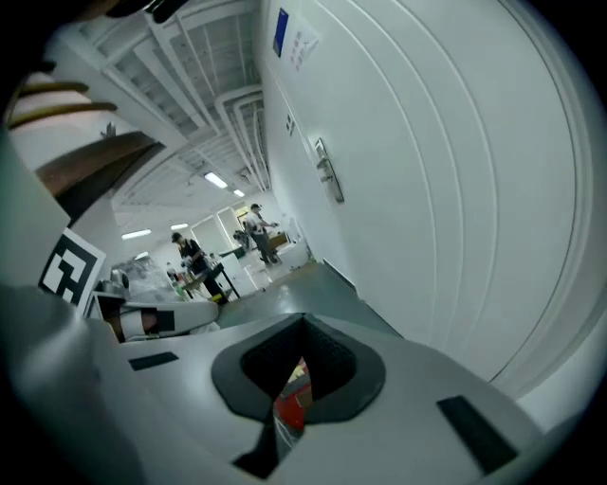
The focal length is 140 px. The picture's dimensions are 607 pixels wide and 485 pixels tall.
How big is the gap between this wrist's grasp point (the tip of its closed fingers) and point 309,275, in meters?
1.837

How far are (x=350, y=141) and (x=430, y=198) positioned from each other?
1.122 ft

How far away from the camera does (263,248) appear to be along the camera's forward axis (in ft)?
12.111

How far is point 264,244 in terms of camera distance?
365.1 cm

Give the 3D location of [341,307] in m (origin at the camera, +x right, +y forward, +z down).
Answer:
(0.311, 1.104, 0.529)

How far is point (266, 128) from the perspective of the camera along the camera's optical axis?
1.652 meters

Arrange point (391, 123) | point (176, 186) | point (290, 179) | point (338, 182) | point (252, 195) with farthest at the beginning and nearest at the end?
point (252, 195), point (176, 186), point (290, 179), point (338, 182), point (391, 123)

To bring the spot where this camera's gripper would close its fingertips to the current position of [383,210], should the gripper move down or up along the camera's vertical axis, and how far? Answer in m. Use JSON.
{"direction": "up", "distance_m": 0.170}

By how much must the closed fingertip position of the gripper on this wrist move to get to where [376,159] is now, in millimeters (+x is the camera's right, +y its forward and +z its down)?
(234, 281, -319)

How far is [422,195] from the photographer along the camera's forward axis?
29.8 cm

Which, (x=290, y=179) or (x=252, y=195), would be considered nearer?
(x=290, y=179)

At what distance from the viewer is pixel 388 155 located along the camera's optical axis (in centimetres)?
33.8

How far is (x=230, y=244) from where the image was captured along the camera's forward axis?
4674 mm

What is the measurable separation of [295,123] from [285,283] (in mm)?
1808

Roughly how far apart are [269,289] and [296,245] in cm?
114.5

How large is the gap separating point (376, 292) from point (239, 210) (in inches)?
182.74

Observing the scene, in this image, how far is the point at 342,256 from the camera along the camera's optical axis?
1143 millimetres

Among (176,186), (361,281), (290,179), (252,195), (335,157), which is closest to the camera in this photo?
(335,157)

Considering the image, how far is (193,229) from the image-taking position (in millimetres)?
4258

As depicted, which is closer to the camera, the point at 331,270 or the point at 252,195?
the point at 331,270

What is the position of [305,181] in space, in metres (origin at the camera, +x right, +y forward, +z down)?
(0.014, 1.196, -0.545)

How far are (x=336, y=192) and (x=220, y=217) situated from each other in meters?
4.766

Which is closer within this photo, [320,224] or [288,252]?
[320,224]

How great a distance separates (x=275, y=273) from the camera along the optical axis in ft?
9.912

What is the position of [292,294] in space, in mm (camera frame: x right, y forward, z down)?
(-137, 1636, 602)

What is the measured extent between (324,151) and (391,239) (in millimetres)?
510

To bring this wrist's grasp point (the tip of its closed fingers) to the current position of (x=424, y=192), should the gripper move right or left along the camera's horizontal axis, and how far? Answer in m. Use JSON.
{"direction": "right", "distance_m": 0.312}
